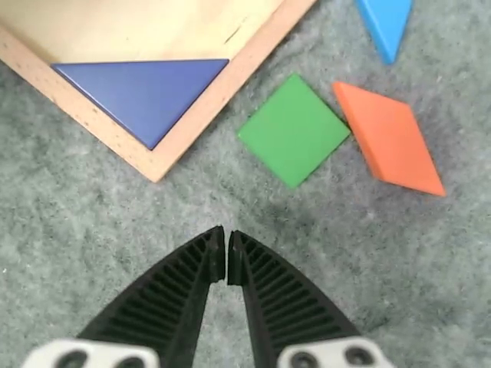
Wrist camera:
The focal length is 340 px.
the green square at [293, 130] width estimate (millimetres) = 36
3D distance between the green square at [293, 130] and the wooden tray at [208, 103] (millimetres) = 38
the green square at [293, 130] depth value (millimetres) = 148
